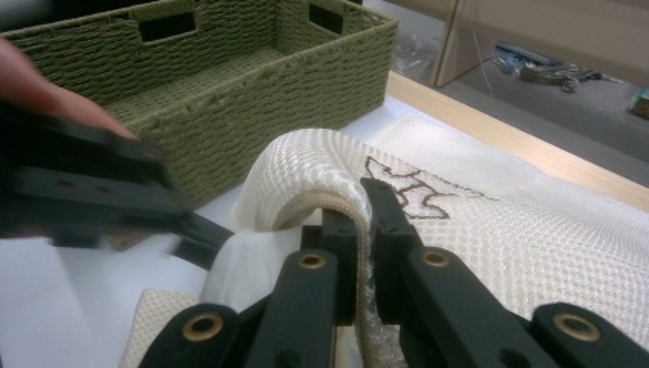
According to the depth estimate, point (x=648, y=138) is 168 cm from the camera.
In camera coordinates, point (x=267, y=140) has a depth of 37 cm.
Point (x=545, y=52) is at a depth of 155 cm.
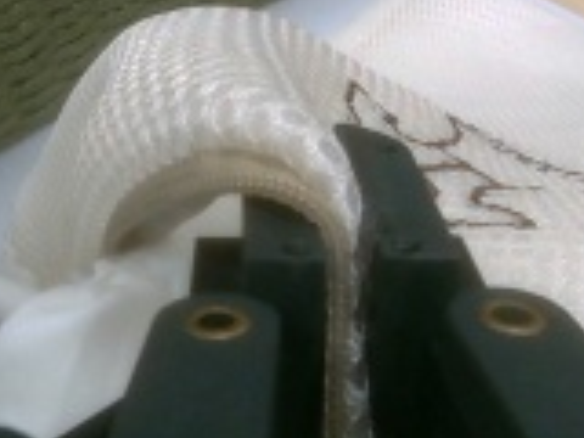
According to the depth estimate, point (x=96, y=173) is 13 cm from the camera.
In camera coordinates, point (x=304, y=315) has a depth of 8 cm.
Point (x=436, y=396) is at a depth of 8 cm.
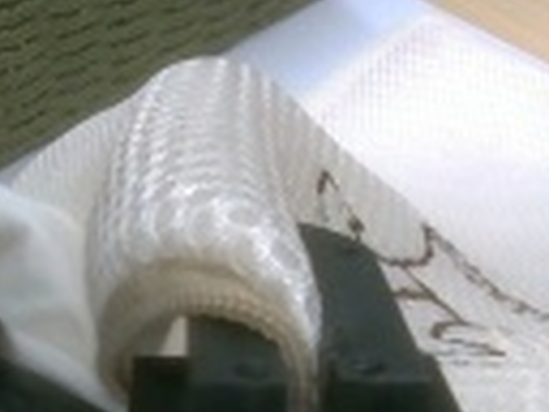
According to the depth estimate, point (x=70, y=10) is 36 cm from the camera.
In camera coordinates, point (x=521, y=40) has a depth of 50 cm.
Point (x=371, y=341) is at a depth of 9 cm.
